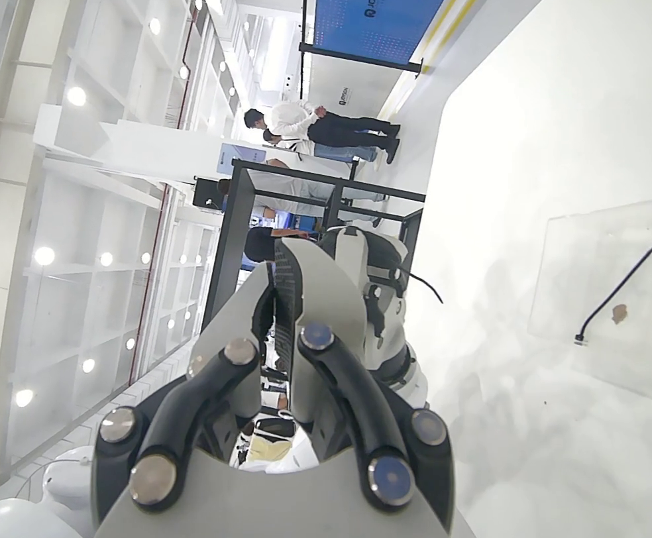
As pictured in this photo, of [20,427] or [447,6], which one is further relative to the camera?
[20,427]

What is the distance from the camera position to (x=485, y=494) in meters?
0.37

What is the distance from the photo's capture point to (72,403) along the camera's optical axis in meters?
5.25

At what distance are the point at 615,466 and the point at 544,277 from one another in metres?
0.17

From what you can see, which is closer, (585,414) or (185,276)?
(585,414)

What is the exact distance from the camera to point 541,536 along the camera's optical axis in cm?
28.5

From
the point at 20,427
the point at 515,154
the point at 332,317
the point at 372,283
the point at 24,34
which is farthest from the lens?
the point at 20,427

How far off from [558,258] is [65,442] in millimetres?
6968

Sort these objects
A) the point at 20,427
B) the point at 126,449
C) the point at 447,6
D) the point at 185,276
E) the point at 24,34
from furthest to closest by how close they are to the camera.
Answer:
the point at 185,276
the point at 20,427
the point at 24,34
the point at 447,6
the point at 126,449

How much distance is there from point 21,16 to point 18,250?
3.01 meters

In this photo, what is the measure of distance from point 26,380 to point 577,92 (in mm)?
6123

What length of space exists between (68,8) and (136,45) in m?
1.58

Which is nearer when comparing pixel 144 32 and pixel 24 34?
pixel 24 34

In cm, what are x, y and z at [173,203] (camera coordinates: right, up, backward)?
(-340.1, 148.8, -670.1)

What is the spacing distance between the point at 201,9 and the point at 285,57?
1.96m

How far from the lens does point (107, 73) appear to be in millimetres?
4296

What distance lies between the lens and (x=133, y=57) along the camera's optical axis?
182.27 inches

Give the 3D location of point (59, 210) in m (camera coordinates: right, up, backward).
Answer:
(-3.981, 0.851, -4.233)

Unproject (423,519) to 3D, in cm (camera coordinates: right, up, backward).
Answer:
(1.9, -4.9, -6.8)

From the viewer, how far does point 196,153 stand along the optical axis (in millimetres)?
4260

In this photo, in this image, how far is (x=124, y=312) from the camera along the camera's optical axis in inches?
244.21

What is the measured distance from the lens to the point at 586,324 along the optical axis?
0.28 meters

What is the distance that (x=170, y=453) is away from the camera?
0.07 meters
